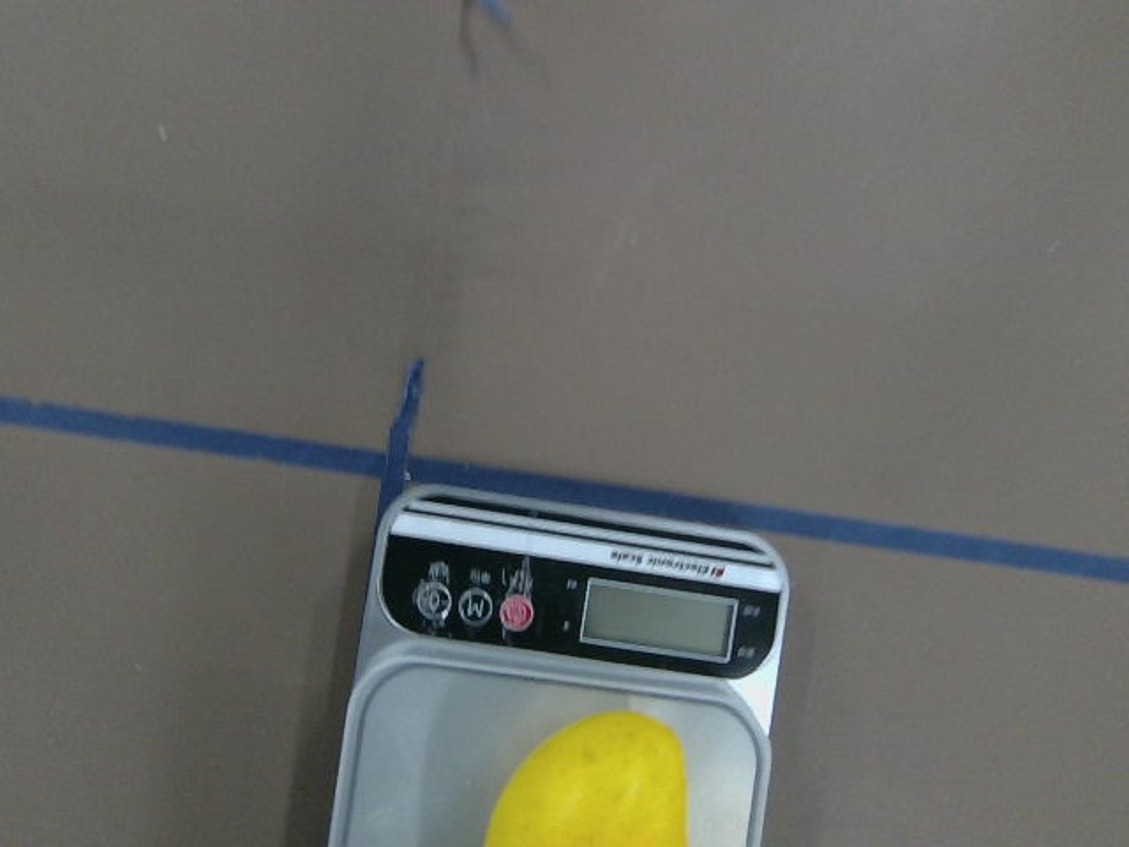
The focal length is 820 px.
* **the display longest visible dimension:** 5 centimetres
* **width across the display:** 2 centimetres
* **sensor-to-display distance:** 29 centimetres
